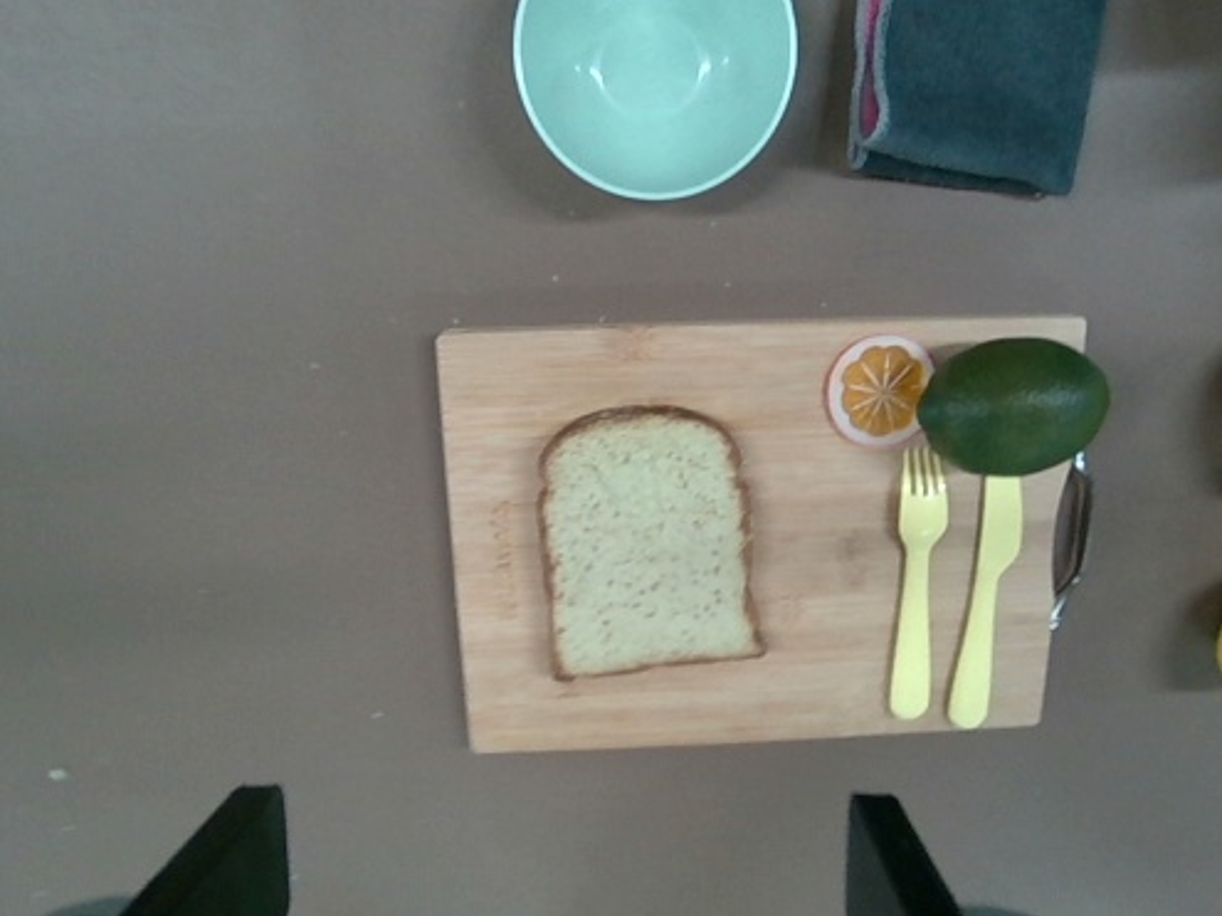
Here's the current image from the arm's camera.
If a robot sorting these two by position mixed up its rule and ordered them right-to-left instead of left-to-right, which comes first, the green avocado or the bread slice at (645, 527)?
the green avocado
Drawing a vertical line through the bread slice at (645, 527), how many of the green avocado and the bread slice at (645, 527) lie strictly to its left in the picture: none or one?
none
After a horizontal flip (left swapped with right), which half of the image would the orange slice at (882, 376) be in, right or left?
left
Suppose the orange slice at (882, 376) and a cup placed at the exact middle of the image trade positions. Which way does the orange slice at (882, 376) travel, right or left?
left
